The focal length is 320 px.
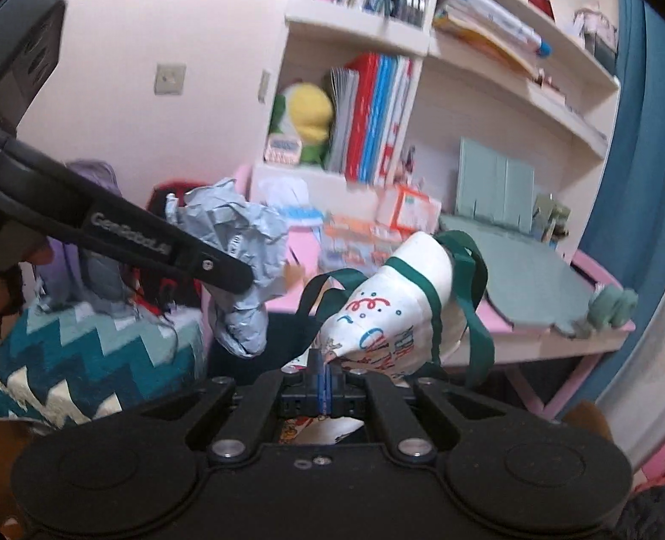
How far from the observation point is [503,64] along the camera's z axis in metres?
0.577

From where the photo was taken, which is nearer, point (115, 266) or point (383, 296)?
point (383, 296)

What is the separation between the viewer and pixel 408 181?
2.587 feet

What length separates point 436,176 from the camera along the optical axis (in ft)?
2.916

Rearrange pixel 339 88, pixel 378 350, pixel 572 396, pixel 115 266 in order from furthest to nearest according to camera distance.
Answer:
pixel 572 396
pixel 115 266
pixel 339 88
pixel 378 350

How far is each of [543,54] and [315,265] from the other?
808 millimetres

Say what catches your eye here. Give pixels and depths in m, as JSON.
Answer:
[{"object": "white bag", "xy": [393, 316], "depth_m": 0.138}]

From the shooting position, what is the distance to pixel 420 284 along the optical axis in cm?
14.4

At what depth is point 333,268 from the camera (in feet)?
1.445

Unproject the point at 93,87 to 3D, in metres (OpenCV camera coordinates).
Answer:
(-0.684, -0.540, 0.602)

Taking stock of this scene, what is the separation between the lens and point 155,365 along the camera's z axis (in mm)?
643

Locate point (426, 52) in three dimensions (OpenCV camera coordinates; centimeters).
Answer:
(20.5, -47.4, 54.7)

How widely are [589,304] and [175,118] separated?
1033 mm

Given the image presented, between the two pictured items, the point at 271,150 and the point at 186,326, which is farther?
the point at 186,326

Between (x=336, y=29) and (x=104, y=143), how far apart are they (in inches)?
27.61

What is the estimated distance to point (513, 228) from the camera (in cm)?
82.0

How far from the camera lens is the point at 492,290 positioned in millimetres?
502
